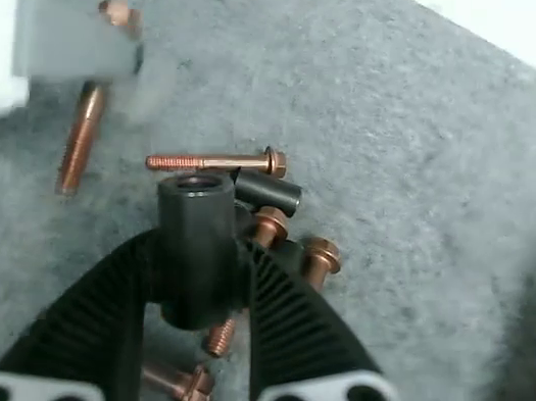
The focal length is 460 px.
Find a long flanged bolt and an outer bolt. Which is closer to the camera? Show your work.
Long flanged bolt: at (272, 161), depth: about 23.9 cm
Outer bolt: at (322, 253), depth: about 21.0 cm
Compare the depths: 21.0 < 23.9
Closer: outer bolt
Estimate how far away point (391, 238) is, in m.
0.239
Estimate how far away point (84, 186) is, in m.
0.222
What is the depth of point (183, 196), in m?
0.113
